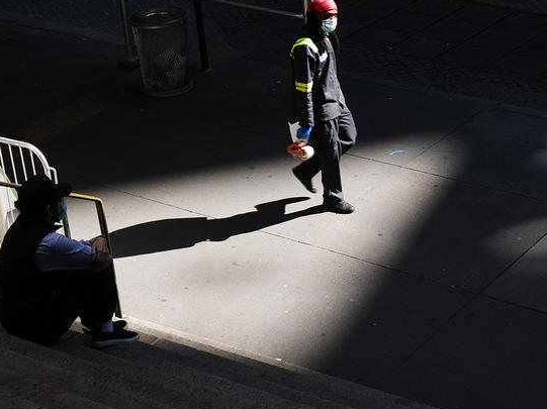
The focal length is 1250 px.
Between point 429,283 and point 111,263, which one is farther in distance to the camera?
point 429,283

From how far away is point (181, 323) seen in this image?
28.7ft

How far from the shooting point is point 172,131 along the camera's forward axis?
1154cm

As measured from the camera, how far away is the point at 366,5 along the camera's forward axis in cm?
1416

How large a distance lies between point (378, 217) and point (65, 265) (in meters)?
3.51

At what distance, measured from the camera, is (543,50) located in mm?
12676

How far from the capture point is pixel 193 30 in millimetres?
13679

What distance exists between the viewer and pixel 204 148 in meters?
11.2

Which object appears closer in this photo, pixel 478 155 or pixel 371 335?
pixel 371 335

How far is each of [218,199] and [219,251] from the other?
32.9 inches

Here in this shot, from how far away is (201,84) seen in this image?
1246 cm

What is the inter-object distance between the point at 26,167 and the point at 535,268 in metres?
4.37

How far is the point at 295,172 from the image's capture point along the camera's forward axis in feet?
32.9

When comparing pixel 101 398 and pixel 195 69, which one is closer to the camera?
pixel 101 398

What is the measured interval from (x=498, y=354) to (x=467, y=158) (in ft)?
9.10

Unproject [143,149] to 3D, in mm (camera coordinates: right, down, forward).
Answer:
(-1178, -493, 11246)

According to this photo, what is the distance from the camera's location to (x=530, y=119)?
11134 mm

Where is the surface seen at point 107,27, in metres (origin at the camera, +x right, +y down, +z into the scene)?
(-1.90, -2.03, 14.23)

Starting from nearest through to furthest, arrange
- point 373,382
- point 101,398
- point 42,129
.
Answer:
1. point 101,398
2. point 373,382
3. point 42,129

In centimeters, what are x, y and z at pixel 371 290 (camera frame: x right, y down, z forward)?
(70, 61, 894)

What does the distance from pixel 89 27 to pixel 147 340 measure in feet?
22.9

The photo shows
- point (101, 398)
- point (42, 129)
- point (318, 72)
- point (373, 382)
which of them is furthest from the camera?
point (42, 129)

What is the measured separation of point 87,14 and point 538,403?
28.2ft
